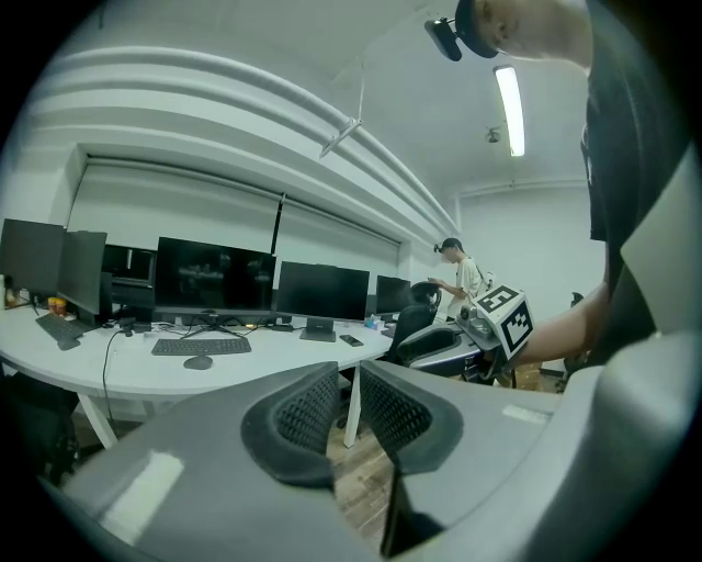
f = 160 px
Q1. Pixel (443, 186) or pixel (349, 392): which one is nearer the camera?
A1. pixel (349, 392)

Q2. Report the depth value at pixel (487, 184). Measure in metres.
A2. 2.05 m

Q3. Let me know the depth of pixel (467, 191). Measure in metres.
A3. 2.28 m

Q4. 1.1 m: is pixel (490, 194) farther than that from the camera?
A4. yes

Q5. Depth to pixel (302, 248), please. Measure in metres.
A5. 1.45 m

Q6. What's the distance to pixel (342, 149) from the camera position, in metres?
A6. 0.99 m

Q7. Estimate how far pixel (342, 149) lies from pixel (302, 248) in the physical scene. Measure in metres.
A7. 0.87 m

